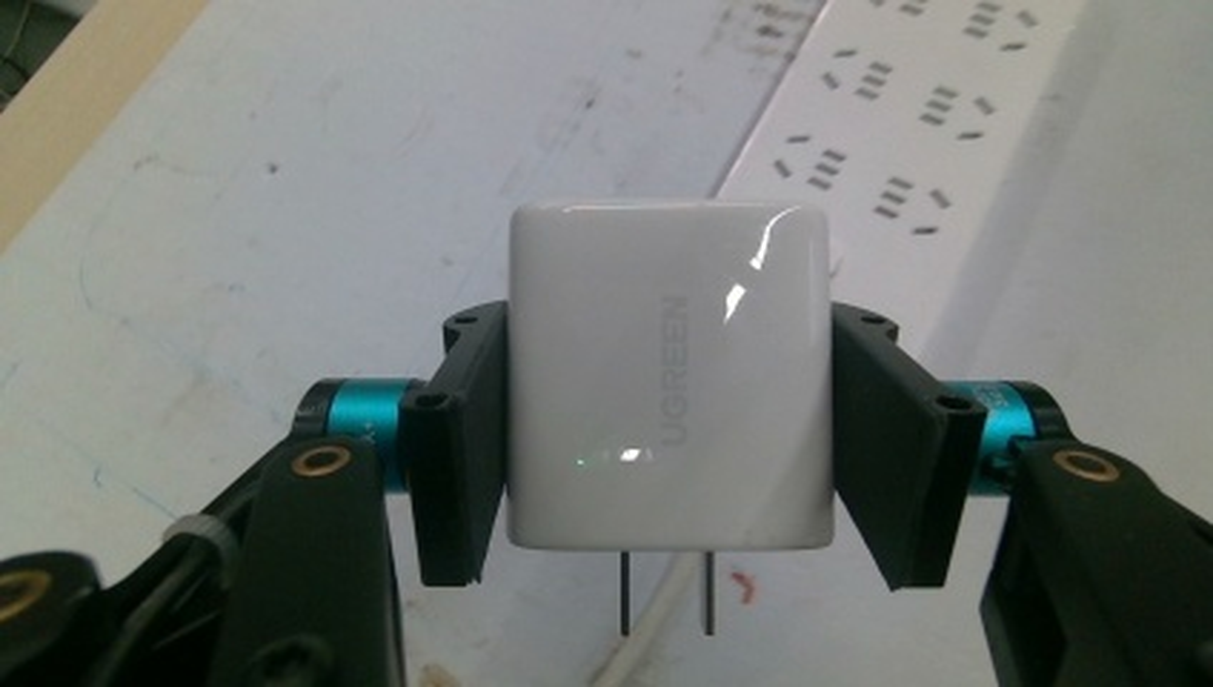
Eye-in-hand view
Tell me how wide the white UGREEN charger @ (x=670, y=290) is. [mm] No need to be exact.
48
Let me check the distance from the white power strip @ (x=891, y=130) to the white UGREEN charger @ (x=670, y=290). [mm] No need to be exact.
178
